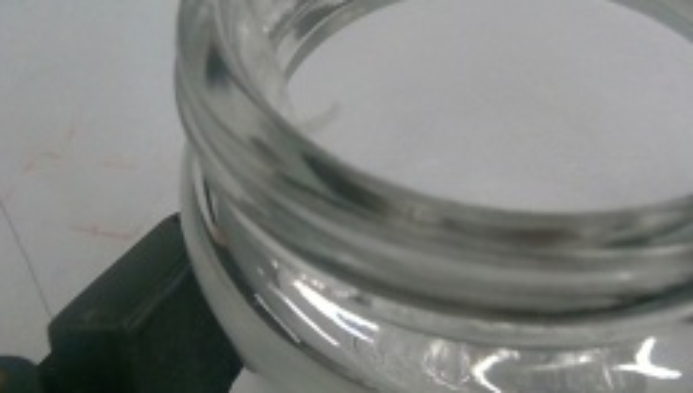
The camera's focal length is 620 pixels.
A string stretched from the surface at <32, 188> to the surface at <131, 97> would measure 4 centimeters.
Of the surface at <131, 97> and the surface at <123, 207>, the more distant from the viewpoint is the surface at <131, 97>.
Measured from the camera, the closer of the surface at <32, 188> and the surface at <171, 366> is the surface at <171, 366>.
The picture puts the surface at <26, 156> at a depth of 19 centimeters.
In camera coordinates, the surface at <91, 103> has a depth of 21 centimeters.
As the crow flies, the surface at <171, 366> to the surface at <123, 207> is 11 centimeters.
